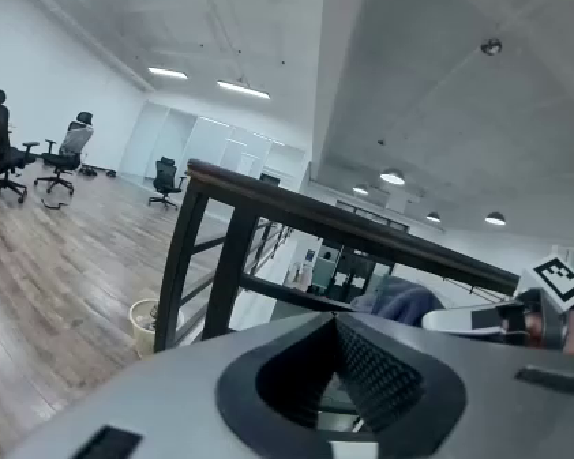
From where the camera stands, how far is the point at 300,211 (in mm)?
504

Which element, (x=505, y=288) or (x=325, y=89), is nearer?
(x=505, y=288)

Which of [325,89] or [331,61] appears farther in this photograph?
[325,89]

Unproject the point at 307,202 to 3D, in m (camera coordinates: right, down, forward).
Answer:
(0.049, -0.067, 0.501)

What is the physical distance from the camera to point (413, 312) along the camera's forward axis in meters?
0.190

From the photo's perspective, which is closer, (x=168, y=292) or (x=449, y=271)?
(x=449, y=271)

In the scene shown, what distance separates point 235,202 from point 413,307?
45.2cm

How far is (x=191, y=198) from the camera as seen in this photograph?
1.767 ft

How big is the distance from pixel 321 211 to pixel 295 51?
14.312 feet

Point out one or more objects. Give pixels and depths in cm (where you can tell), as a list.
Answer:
- handrail (300, 206): 50.1 cm
- white bin (143, 318)

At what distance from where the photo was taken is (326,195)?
833.5 cm

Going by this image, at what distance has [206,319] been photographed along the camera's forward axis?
1.893 feet

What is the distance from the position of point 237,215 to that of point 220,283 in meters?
0.190

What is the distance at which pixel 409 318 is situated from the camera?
189 mm

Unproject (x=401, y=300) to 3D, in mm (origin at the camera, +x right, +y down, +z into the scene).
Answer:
(121, 81, 198)

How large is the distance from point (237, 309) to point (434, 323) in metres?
1.663

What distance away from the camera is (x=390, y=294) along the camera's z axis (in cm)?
21.0

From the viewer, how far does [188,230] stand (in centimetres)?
56.3
